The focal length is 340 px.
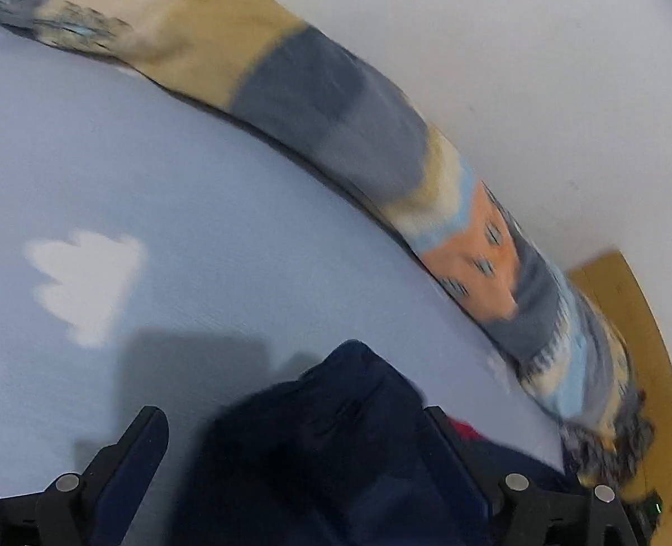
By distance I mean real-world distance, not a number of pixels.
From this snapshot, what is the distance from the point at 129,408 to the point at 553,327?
2.027 ft

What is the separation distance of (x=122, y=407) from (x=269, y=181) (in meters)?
0.262

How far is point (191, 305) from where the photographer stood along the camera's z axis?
20.5 cm

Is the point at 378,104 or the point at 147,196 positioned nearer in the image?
the point at 147,196

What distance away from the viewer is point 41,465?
0.307ft

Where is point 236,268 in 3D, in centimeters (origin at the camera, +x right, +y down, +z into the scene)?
(-7.4, -0.4, 24.9)

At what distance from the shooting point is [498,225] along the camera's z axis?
0.510 metres

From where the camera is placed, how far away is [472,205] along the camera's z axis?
0.451 metres

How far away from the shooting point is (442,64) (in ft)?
2.469

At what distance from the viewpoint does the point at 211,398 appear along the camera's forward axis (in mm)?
180

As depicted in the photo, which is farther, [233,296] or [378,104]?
[378,104]

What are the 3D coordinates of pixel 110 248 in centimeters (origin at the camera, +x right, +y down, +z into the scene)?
(-14.1, -2.0, 18.3)

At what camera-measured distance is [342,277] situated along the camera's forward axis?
33.7 cm

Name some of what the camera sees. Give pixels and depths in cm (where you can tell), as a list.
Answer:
- white wall [518,54]
- pale blue cloud-print bedsheet [16,177]: 15.1 cm

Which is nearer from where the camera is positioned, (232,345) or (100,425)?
(100,425)

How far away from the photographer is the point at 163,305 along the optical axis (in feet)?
0.625

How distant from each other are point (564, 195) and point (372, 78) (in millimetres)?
972

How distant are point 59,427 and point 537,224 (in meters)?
1.336
